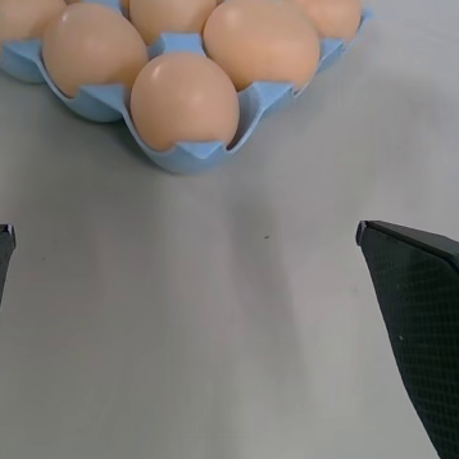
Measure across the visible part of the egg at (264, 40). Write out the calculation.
Actual size ~ 4.7 cm
Edges: (204, 42), (318, 40)
Size in pixels = sqrt((318 - 204)**2 + (42 - 40)**2) = 114 px
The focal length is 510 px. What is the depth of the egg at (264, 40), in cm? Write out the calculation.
Depth = focal length * actual size / size in pixels = 510 * 4.7 / 114 = 21.0 cm
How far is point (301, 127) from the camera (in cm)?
23.3
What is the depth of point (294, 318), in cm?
16.2
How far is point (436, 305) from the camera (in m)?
0.076
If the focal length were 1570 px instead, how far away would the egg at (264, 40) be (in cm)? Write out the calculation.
Depth = focal length * actual size / size in pixels = 1570 * 4.7 / 114 = 64.7 cm
